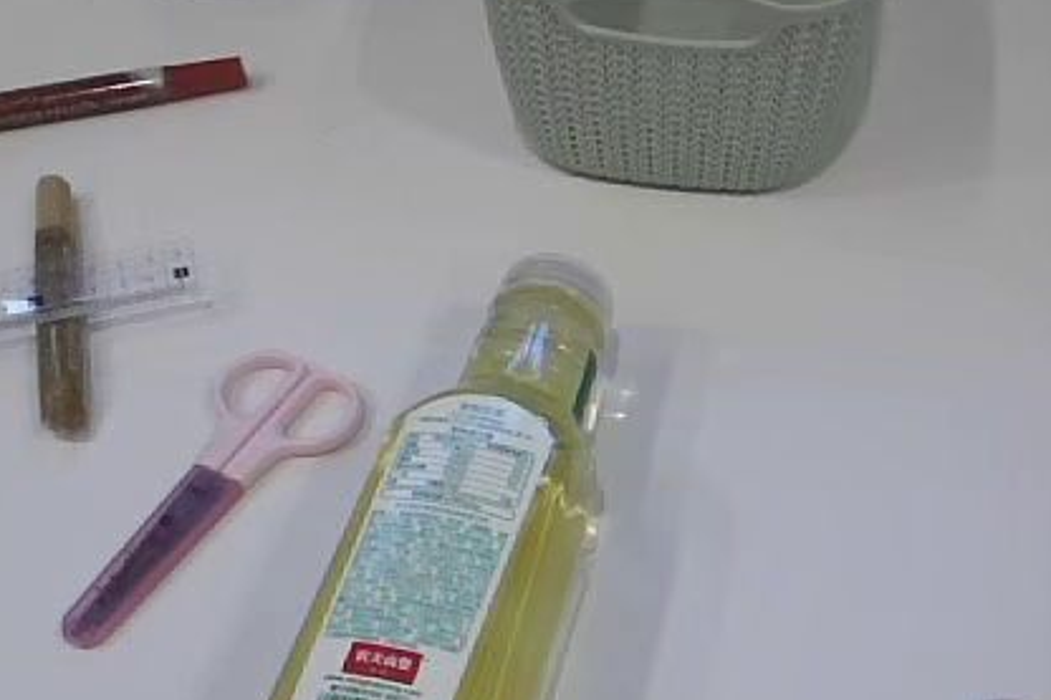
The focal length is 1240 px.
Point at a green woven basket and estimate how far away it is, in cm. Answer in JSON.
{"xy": [685, 54], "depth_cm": 43.8}
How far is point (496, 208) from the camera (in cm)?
49.6
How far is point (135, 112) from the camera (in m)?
0.527
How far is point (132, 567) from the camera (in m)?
0.384
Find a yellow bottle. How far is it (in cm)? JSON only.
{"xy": [461, 582], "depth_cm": 31.7}
